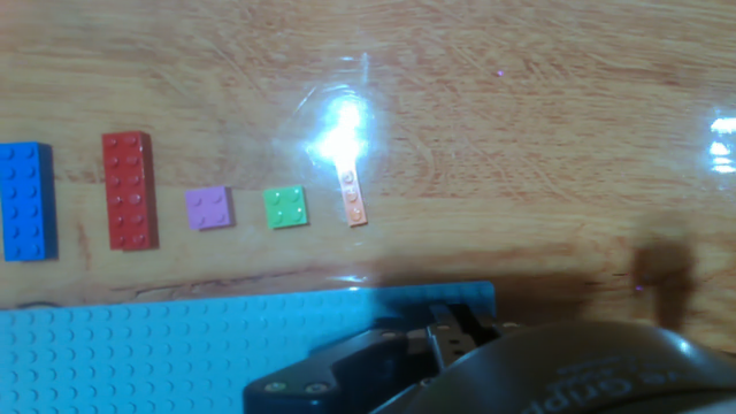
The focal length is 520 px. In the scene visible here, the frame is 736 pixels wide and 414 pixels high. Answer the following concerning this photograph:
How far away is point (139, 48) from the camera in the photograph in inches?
8.76

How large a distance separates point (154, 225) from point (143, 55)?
0.239ft

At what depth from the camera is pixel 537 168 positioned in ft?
0.739

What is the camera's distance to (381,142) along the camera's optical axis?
0.735ft

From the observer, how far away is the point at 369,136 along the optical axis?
0.224 meters

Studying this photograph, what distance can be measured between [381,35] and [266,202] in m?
0.087

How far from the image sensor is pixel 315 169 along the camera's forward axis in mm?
223

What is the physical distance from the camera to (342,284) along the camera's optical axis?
223 mm

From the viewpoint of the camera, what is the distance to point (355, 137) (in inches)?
8.81

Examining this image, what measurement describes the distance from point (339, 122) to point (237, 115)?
4.4cm

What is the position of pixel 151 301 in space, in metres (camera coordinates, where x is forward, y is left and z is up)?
(0.222, 0.095, -0.039)

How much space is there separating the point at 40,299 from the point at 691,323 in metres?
0.279

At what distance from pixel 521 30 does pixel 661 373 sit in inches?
7.02

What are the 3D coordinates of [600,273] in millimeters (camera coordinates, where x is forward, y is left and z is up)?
(226, -98, -28)

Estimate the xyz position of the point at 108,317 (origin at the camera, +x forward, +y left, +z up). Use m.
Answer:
(0.216, 0.110, -0.045)

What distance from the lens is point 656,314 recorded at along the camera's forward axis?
0.226 metres

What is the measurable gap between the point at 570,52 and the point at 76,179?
0.717 ft

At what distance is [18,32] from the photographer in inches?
8.72
